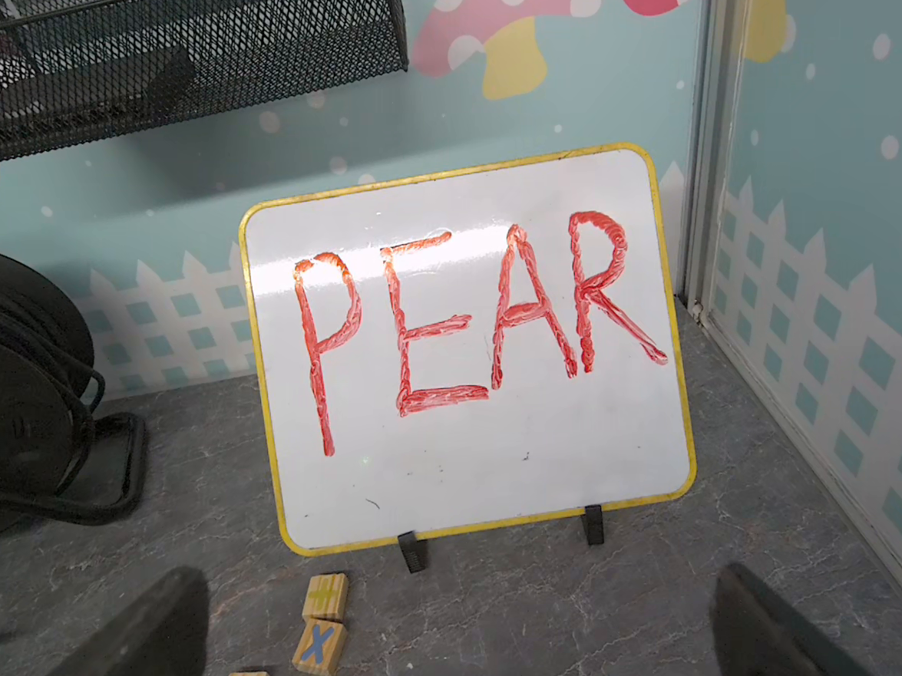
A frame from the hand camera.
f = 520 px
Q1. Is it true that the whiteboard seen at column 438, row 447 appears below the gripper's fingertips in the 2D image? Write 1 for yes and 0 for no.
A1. 0

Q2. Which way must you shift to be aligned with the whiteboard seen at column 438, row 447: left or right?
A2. Left

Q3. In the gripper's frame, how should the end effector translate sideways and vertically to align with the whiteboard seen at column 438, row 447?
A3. 21 millimeters left / 201 millimeters down

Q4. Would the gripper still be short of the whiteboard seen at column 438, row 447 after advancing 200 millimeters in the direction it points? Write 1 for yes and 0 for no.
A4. 1

